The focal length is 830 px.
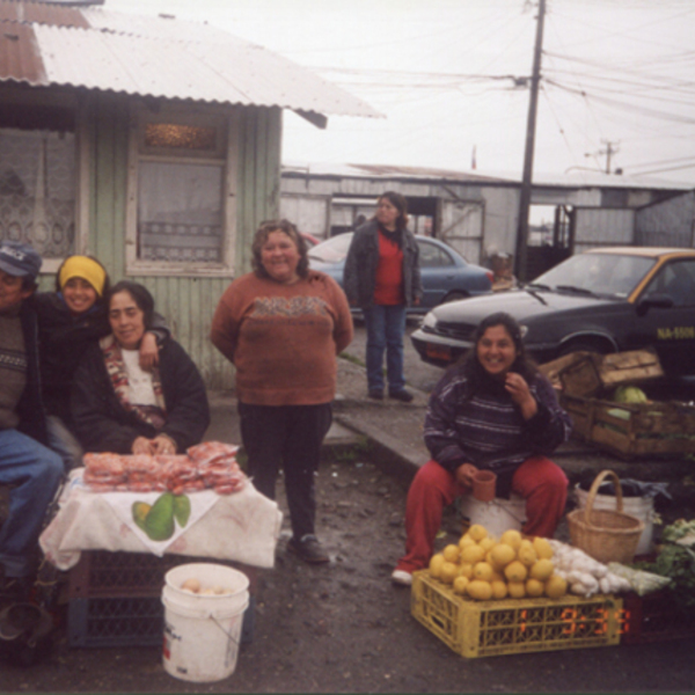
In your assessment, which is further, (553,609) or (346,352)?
(346,352)

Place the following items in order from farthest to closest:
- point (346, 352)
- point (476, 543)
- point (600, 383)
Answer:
point (346, 352) → point (600, 383) → point (476, 543)

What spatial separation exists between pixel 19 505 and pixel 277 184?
466 cm

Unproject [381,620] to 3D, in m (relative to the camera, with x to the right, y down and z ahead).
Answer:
(0.17, 1.34, 4.05)

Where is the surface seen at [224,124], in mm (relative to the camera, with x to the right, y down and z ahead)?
(-1117, -2019, 7473)

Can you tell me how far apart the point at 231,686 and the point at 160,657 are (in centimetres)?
37

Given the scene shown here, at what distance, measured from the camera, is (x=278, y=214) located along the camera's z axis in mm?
7723

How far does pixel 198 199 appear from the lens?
7539 millimetres

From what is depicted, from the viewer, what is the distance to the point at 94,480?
3.56 meters

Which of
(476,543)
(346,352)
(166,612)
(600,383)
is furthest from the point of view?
(346,352)

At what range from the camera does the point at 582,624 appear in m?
3.75

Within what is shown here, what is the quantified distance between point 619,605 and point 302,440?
1793 mm

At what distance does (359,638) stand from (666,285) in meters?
6.22

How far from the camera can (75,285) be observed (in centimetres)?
424

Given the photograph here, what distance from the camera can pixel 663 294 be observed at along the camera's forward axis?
848cm

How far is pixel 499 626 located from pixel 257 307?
77.4 inches

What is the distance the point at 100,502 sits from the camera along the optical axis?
3.45 metres

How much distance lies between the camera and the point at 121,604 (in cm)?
357

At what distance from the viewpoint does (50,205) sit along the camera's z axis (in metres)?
7.12

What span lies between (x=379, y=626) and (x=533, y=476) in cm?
111

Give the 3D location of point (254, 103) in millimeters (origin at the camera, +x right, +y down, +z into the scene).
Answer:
(-742, -1941, 6570)

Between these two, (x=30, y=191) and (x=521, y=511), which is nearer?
(x=521, y=511)
